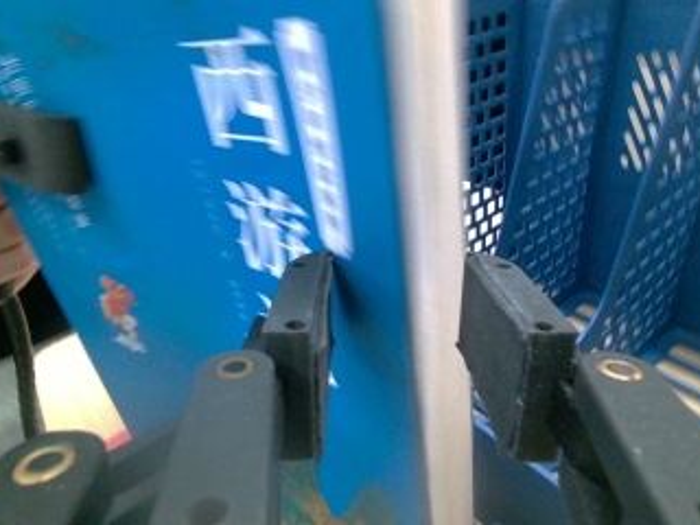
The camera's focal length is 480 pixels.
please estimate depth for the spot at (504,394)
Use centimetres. 8.0 centimetres.
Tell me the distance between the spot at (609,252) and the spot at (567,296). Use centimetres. 5.3 centimetres.
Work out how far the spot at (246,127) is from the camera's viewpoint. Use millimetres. 115 millimetres.
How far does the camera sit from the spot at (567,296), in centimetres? 43.5 centimetres.
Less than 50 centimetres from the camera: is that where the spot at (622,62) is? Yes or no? Yes.
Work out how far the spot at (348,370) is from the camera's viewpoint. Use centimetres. 13.7 centimetres.
